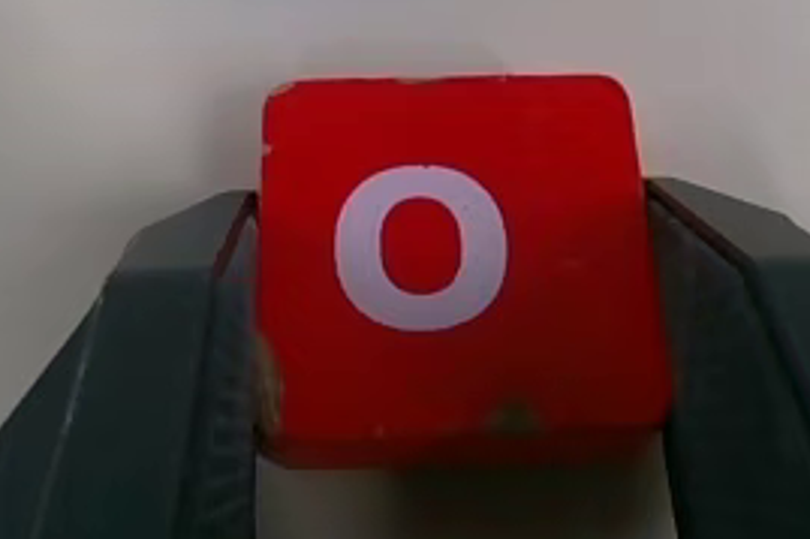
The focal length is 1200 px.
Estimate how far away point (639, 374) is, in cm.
8.9
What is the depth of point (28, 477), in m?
0.07
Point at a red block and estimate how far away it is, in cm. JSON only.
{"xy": [456, 260], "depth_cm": 9.4}
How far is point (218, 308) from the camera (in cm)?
7.6
